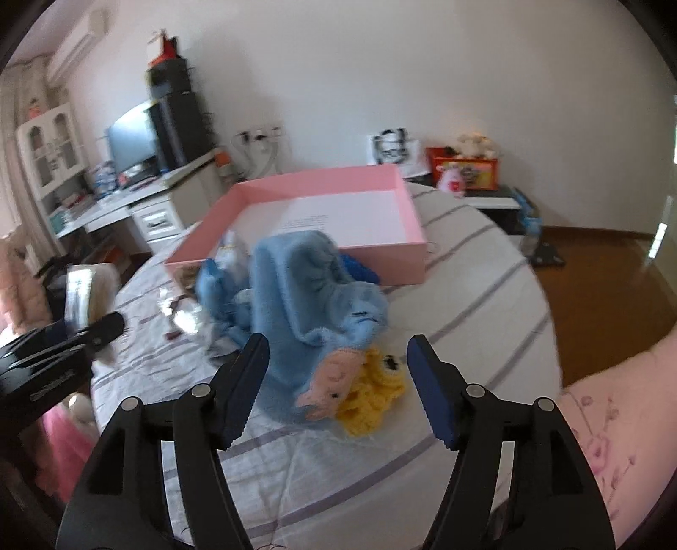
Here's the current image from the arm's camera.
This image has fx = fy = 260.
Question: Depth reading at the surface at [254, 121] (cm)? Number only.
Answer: 116.0

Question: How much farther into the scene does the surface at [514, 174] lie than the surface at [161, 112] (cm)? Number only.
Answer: 32.3

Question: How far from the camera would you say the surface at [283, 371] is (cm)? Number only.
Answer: 13.4

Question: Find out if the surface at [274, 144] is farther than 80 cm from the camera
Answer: yep

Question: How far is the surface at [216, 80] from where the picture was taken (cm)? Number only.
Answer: 100.4

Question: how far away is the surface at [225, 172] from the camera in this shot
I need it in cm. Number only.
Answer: 122.8

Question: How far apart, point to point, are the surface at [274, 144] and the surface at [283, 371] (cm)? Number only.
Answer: 135.6

